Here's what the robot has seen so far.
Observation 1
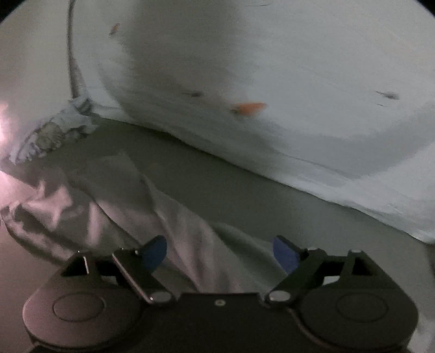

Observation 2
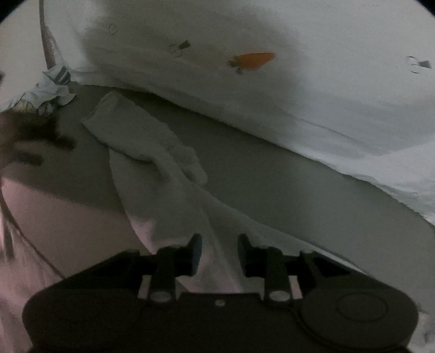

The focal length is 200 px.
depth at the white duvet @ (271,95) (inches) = 13.4
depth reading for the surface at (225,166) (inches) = 14.6
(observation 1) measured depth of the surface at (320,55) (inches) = 10.7
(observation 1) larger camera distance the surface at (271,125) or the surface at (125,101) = surface at (125,101)
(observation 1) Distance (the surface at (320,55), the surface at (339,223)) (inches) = 14.7
